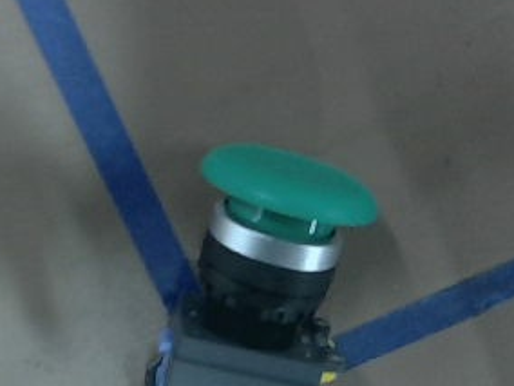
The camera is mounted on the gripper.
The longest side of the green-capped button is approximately 0.04 m.
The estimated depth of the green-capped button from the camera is 0.17 m.
